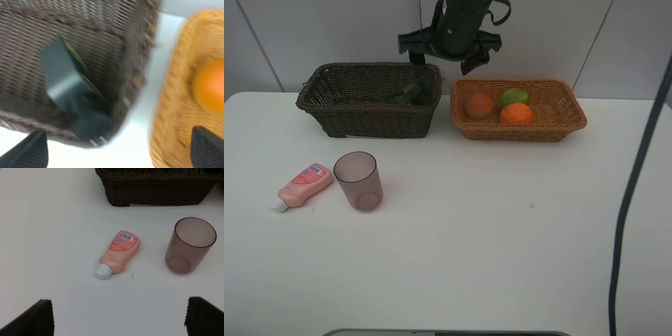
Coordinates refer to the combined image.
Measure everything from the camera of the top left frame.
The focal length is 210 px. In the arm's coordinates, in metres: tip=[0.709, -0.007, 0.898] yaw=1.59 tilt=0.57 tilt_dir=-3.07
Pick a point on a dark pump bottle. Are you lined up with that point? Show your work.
Dark pump bottle: pixel (69, 91)
Going straight down, the gripper lands at: (119, 132)
Gap right in the image ≈ -0.050 m
Gap up in the image ≈ 0.041 m
Image right, in the arm's axes = (cos(yaw), sin(yaw)) = (cos(1.59), sin(1.59)) = (-0.019, 1.000)
Image up, in the arm's axes = (-sin(yaw), cos(yaw)) = (-1.000, -0.019)
Move = gap right × image right + gap up × image up = -0.050 × (-0.019, 1.000) + 0.041 × (-1.000, -0.019) = (-0.040, -0.051) m
New position = tip + move = (0.709, -0.007) + (-0.040, -0.051) = (0.669, -0.058) m
Distance to move = √((-0.040)² + (-0.051)²) = 0.065 m
Lined up (within 0.02 m)? 0.065 ≥ 0.02, so no
